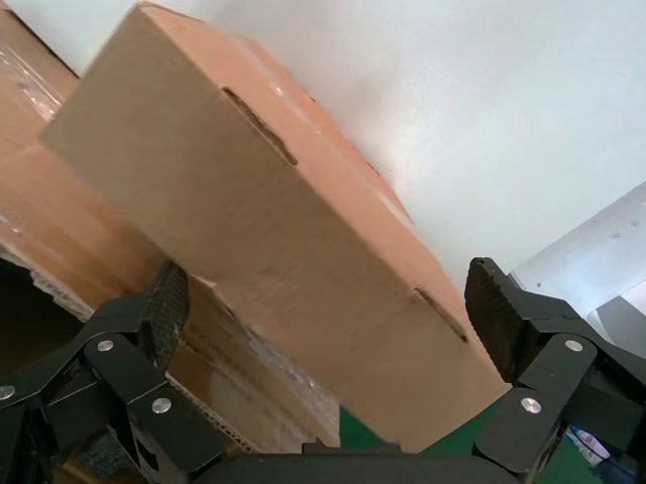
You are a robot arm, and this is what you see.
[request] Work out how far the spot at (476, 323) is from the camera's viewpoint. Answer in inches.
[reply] 6.1 in.
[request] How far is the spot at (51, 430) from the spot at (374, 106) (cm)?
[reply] 28.0 cm.
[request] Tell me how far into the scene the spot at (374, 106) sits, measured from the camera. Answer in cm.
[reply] 31.5 cm.
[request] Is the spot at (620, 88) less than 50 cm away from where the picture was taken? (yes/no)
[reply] Yes.
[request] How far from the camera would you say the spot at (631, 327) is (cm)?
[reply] 77.0 cm.
